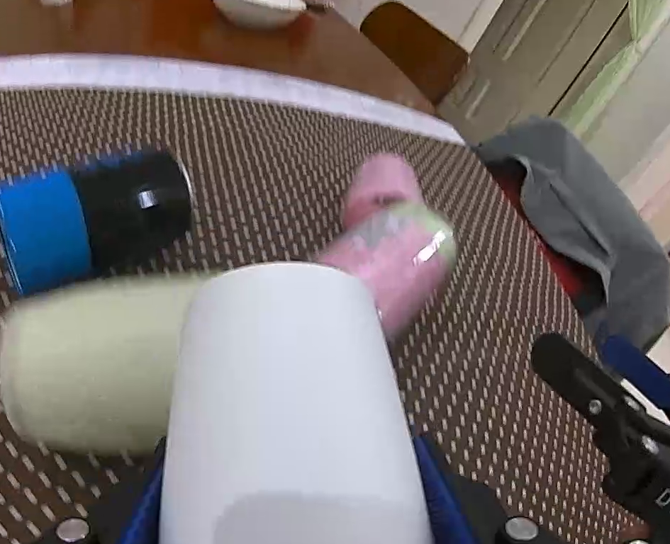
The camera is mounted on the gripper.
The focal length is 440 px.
<question>Estimate the distance from the camera to the pale green cup at (93, 362).</question>
<answer>Roughly 13.8 centimeters.</answer>
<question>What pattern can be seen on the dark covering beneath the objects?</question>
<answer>The covering has a regular pattern of small, light-coloured dashes on a dark brown background.</answer>
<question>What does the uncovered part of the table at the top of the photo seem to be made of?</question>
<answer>It seems to be made of polished brown wood.</answer>
<question>Please tell me whether the white cup at (292, 467) or the point at (1, 439) is farther from the camera.</question>
<answer>The point at (1, 439).</answer>
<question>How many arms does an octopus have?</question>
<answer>An octopus has eight arms.</answer>
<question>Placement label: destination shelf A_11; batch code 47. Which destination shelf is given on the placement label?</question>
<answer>Shelf A_11.</answer>
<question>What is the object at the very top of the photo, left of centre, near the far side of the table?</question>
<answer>A white bowl.</answer>
